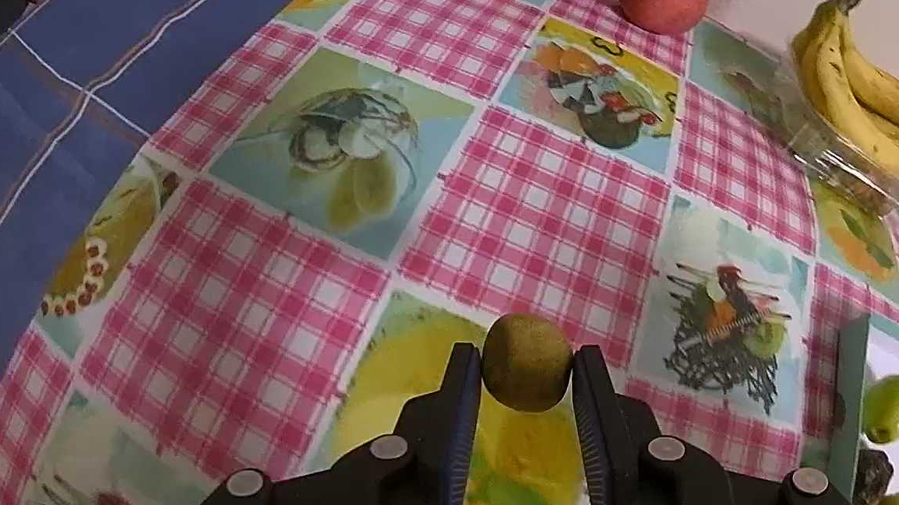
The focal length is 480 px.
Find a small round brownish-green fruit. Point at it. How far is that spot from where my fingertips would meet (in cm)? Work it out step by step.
Where the fingertips would meet: at (519, 355), depth: about 13.1 cm
Small round brownish-green fruit: at (527, 355), depth: about 10.6 cm
Forward = object depth - fingertip depth = 10.6 - 13.1 = -2.5 cm
Right of the fingertips: about 0.2 cm
Down from the fingertips: about -0.6 cm
Total distance = sqrt(forward^2 + right^2 + down^2) = sqrt((-2.5)^2 + 0.2^2 + (-0.6)^2) = 2.6 cm
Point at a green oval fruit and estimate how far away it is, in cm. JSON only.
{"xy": [891, 398], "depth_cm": 21.5}
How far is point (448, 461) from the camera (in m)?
0.07
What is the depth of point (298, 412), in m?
0.18
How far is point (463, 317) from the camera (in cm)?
21.6
